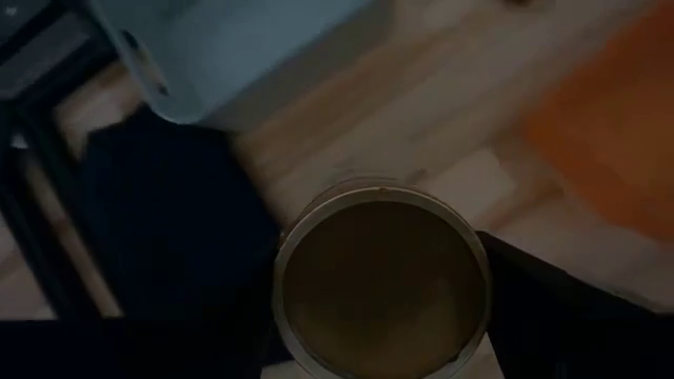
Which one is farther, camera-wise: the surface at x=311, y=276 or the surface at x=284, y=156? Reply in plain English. Depth comparison of the surface at x=311, y=276 and the surface at x=284, y=156: the farther is the surface at x=284, y=156.
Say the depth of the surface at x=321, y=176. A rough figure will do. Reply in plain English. The camera's distance to the surface at x=321, y=176 comes out to 0.29 m.
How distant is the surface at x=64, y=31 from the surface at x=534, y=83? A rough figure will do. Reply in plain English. From the surface at x=534, y=83 to the surface at x=64, y=31 it is 0.40 m.
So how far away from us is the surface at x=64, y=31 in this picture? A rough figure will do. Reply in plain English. The z-distance from the camera to the surface at x=64, y=31 is 0.30 m.
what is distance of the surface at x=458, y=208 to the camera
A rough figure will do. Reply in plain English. Seen from the camera, the surface at x=458, y=208 lies at a depth of 0.27 m.
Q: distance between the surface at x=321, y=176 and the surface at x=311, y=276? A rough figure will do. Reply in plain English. The Euclidean distance from the surface at x=321, y=176 to the surface at x=311, y=276 measures 0.20 m.
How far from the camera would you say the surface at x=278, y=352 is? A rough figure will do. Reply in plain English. Measured from the camera, the surface at x=278, y=352 is 0.28 m away.
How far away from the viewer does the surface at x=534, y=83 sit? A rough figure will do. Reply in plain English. The camera sees the surface at x=534, y=83 at a depth of 0.27 m.
